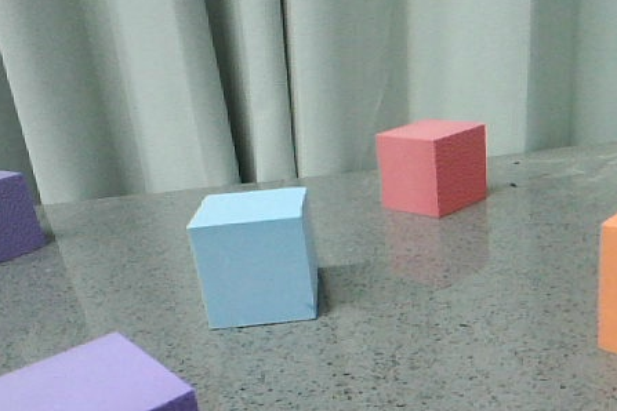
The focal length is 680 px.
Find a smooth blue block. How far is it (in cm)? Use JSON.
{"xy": [249, 236], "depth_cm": 35.8}
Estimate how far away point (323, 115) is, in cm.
66.0
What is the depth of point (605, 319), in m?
0.311
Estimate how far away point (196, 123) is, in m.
0.652
